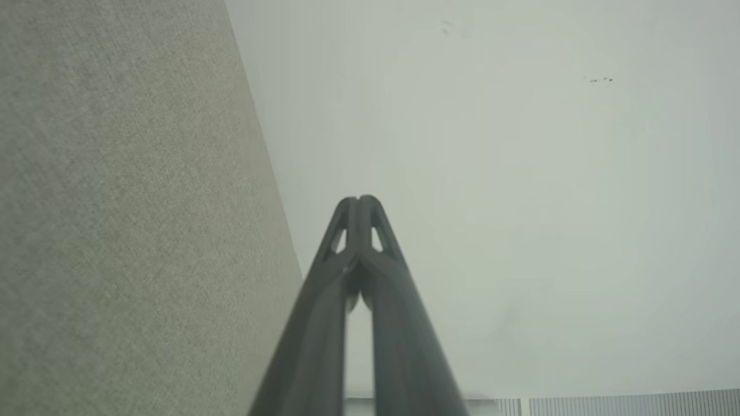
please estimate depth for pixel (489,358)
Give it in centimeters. approximately 107.8 centimetres
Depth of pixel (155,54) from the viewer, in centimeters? approximately 20.7 centimetres
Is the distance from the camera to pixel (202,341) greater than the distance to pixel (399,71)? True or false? false
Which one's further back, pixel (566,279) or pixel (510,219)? pixel (566,279)
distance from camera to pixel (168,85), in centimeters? approximately 22.0 centimetres
